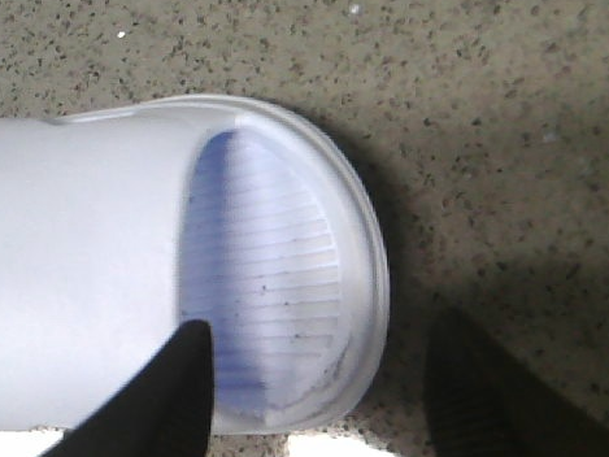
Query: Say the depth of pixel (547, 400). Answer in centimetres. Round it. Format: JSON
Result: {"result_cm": 8}
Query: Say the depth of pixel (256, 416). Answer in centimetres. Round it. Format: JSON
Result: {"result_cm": 16}
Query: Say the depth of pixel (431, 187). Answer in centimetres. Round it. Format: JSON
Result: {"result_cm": 18}
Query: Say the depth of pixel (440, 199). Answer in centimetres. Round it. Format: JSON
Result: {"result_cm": 18}
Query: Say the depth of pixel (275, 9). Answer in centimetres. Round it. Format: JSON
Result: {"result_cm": 21}
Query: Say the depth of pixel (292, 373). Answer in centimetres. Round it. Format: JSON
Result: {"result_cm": 16}
